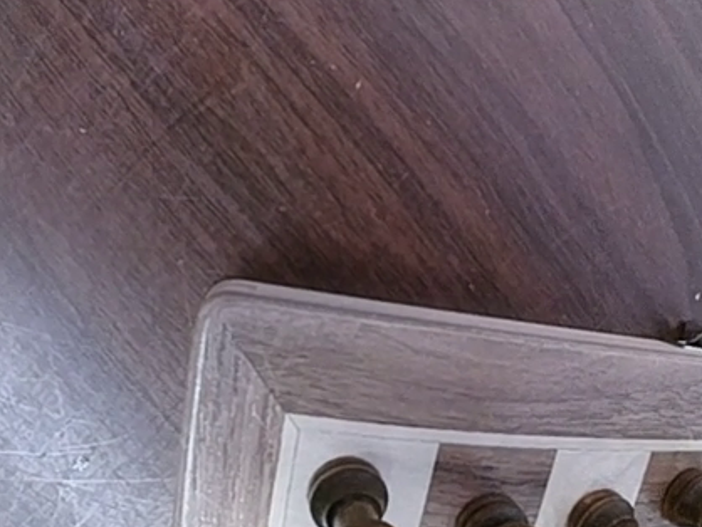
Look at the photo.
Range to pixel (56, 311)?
12.5 centimetres
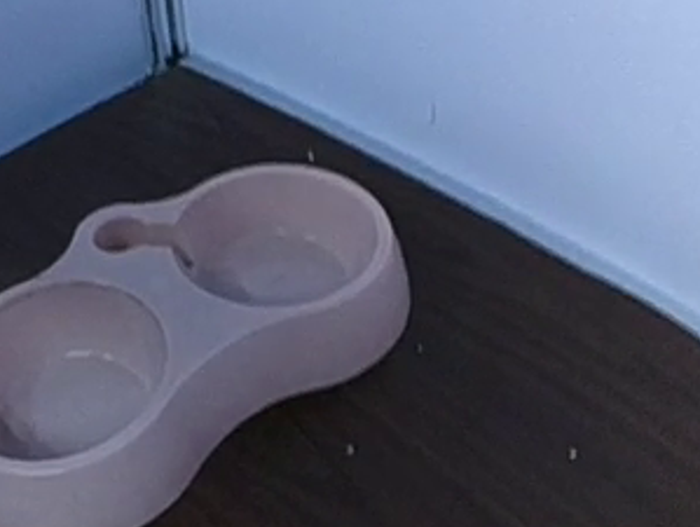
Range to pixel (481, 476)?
40.7 centimetres
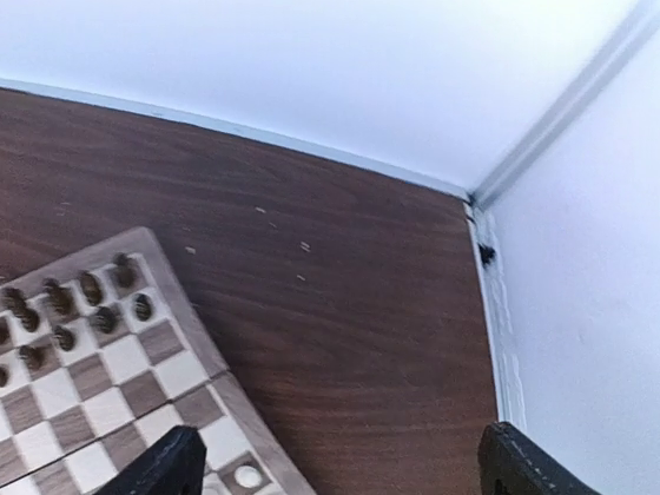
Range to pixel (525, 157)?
48.3 centimetres
